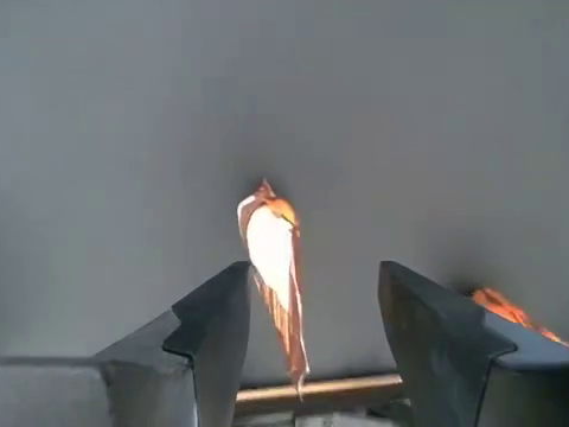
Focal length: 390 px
Is the surface at (411, 351) farther from the camera than the surface at (172, 85)? True or false?
False
i need the depth for the surface at (409, 93)
Measure in mm. Leave out the unit.
253
The surface at (347, 177): more than 150 millimeters from the lens or not? True or false?
True
distance the surface at (364, 293) and the surface at (347, 177)
Measure in mm. Leave out the unit.
92
Estimate the distance between the camera and the surface at (364, 293). Measure in mm. Leave out the unit.
292
